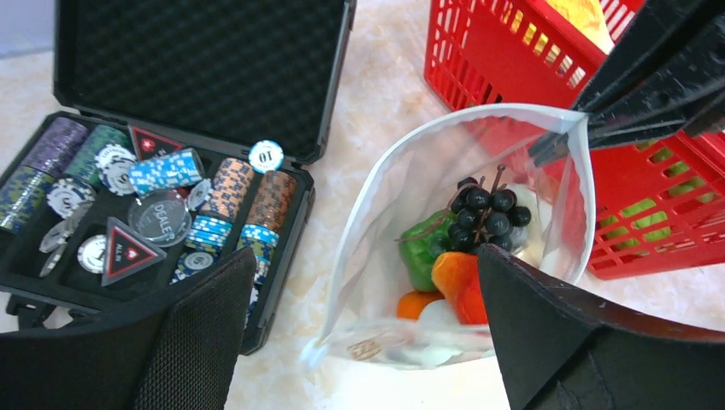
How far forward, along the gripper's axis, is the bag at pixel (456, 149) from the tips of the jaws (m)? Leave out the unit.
0.105
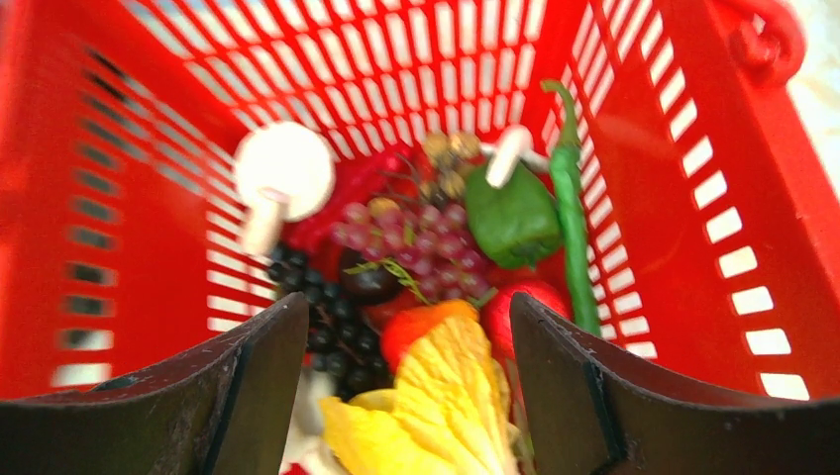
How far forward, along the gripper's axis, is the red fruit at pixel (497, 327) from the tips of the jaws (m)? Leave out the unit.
0.069
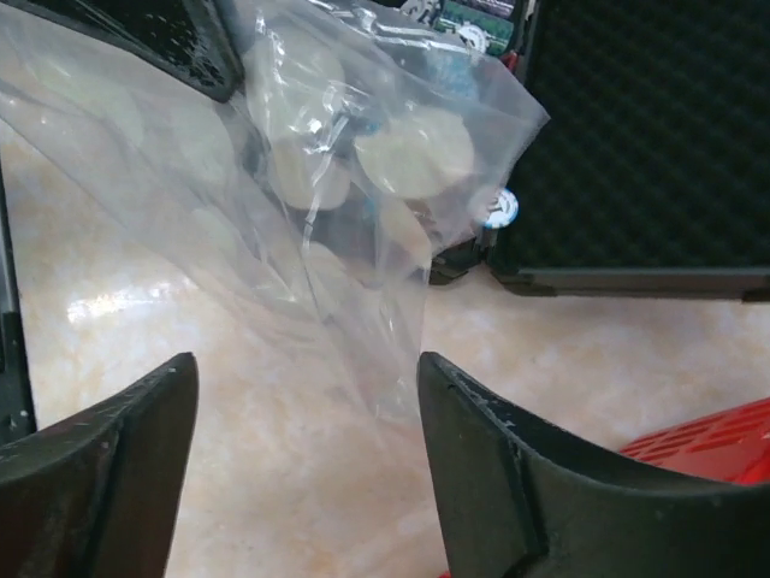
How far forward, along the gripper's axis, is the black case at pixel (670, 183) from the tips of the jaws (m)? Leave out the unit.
0.226
